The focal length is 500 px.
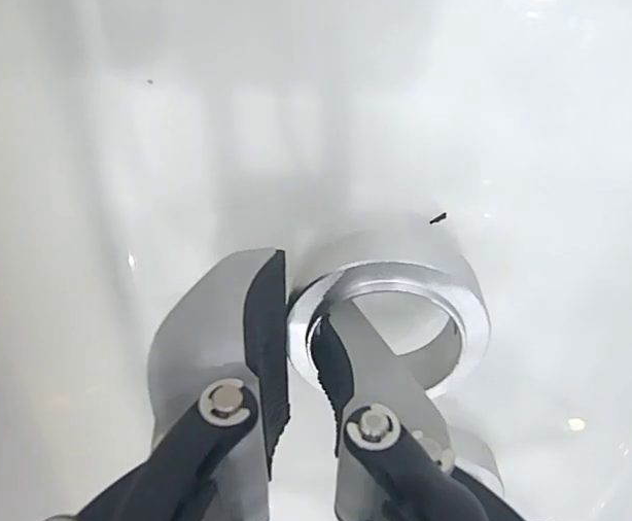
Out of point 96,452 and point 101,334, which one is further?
point 96,452

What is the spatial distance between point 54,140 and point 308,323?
77mm

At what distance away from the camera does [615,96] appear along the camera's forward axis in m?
0.11

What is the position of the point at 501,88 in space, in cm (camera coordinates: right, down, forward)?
(4.0, -3.7, 11.0)

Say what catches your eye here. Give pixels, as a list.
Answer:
- metal ring (423, 285)

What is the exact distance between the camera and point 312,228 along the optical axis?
0.13 meters

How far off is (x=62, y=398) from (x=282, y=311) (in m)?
0.09

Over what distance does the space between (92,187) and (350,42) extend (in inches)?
2.79

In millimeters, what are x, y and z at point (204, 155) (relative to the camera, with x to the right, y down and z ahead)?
(-26, -25, 118)

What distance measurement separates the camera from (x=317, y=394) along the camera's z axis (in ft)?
0.51

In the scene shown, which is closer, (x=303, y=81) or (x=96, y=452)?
(x=303, y=81)

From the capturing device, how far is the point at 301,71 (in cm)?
10.8

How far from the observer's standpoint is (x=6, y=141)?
117 mm

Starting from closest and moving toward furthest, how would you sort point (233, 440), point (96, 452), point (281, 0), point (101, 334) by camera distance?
point (233, 440) < point (281, 0) < point (101, 334) < point (96, 452)

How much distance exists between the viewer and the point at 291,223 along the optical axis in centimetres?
12.6

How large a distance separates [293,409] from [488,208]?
8.7 cm

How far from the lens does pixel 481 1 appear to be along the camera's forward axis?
0.334 feet

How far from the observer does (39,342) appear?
149 mm
